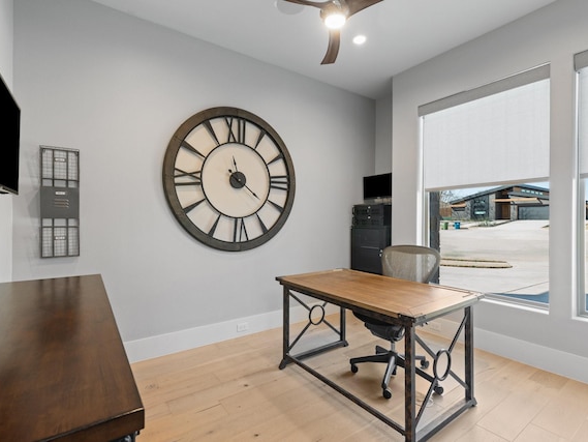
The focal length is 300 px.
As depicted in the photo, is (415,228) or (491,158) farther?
(415,228)

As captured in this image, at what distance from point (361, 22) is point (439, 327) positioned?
10.2ft

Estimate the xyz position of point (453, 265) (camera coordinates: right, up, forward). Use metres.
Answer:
(1.75, -0.49, 3.41)

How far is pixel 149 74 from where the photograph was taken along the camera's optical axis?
8.89ft

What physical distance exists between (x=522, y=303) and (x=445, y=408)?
1.44 meters

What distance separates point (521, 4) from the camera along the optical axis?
2543 millimetres

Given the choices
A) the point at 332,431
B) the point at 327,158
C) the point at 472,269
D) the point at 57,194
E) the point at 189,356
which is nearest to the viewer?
the point at 332,431

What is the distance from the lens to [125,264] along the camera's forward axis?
8.50ft

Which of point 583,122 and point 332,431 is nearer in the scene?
point 332,431

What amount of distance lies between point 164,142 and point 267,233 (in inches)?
54.8

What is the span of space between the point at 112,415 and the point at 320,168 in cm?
358

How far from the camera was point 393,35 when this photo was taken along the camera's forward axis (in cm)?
294

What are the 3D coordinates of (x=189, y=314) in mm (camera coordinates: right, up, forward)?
(-1015, -902, 2927)

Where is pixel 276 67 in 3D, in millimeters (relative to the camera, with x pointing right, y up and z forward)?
(-209, 1778, 3537)

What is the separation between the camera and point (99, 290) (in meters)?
1.66

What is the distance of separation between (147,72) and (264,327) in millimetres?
2782

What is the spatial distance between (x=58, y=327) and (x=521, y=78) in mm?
3693

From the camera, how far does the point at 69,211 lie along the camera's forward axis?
2.28m

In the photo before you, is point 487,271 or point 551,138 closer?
point 551,138

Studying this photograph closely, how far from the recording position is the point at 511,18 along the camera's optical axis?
2.71 metres

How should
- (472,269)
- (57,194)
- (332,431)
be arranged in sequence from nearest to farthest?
1. (332,431)
2. (57,194)
3. (472,269)

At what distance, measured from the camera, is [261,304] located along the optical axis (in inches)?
134

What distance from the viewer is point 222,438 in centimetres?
172
